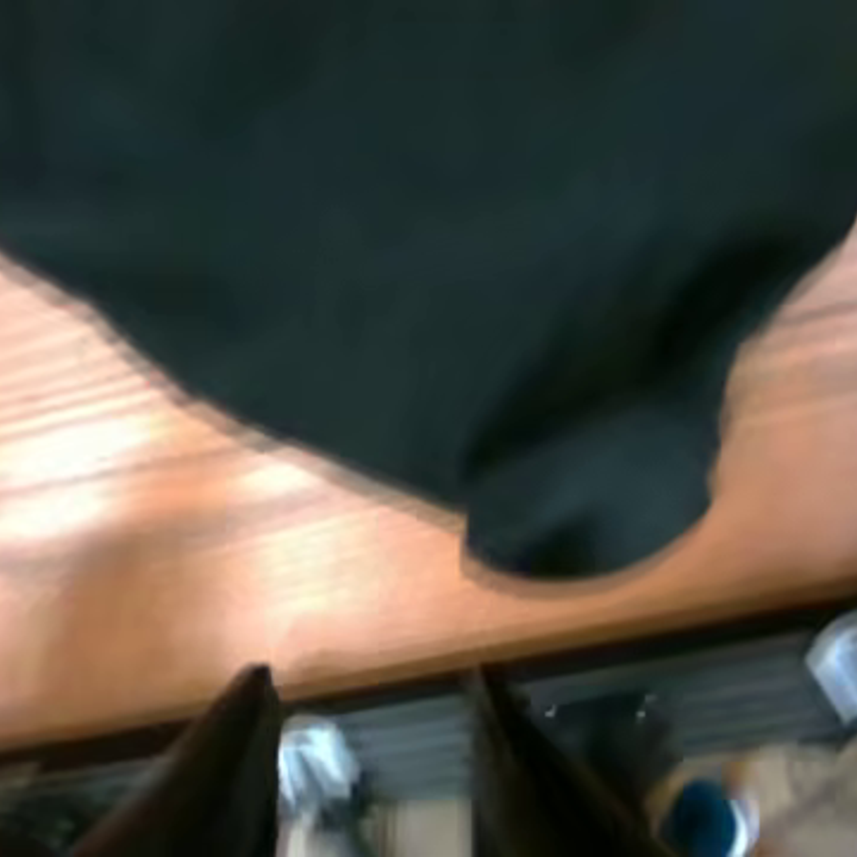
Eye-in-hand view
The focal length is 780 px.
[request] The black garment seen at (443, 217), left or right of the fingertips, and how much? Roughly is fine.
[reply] right by 2 cm
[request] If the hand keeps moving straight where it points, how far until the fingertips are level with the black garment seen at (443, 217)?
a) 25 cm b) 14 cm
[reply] b
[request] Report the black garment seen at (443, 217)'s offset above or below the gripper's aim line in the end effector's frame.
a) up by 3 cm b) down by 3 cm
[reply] a
